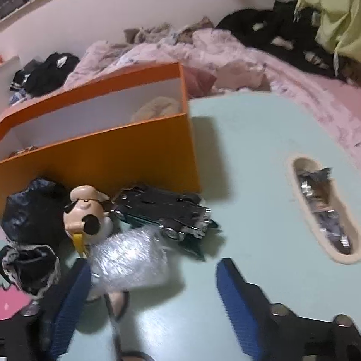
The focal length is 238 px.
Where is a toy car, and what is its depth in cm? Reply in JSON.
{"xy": [167, 212], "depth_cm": 15.8}
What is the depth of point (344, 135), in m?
0.35
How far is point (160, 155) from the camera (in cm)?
17.6
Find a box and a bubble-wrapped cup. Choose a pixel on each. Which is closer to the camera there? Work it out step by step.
Box: at (94, 154), depth: about 17.9 cm
Bubble-wrapped cup: at (129, 259), depth: about 13.9 cm
Comparison: 13.9 < 17.9
Closer: bubble-wrapped cup
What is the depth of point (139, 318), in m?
0.14
